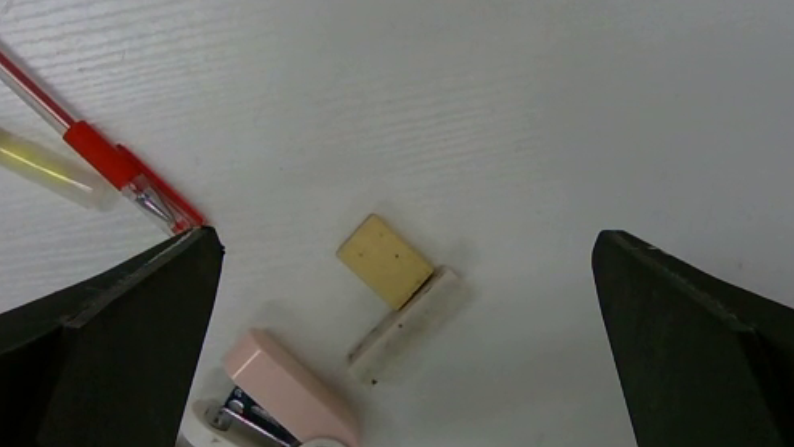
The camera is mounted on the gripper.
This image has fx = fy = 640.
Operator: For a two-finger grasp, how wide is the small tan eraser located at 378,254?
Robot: roughly 0.8 inches
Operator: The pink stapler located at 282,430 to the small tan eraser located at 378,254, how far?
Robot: roughly 2.8 inches
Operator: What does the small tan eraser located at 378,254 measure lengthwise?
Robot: roughly 1.3 inches
